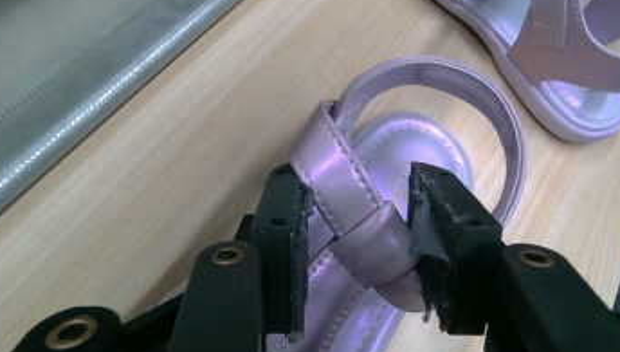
Operator: Quick check: how far is the pale wooden table @ x=170, y=148 from the spot at x=137, y=331, in centimeters?
Robot: 10.1 centimetres.
Operator: Quick check: how far is the spot at x=11, y=327 from the spot at x=42, y=42, in centimeters?
Robot: 10.7 centimetres.
Operator: Quick check: how far is the spot at x=617, y=228 from the spot at x=123, y=176, in centimeters?
Robot: 22.2 centimetres.
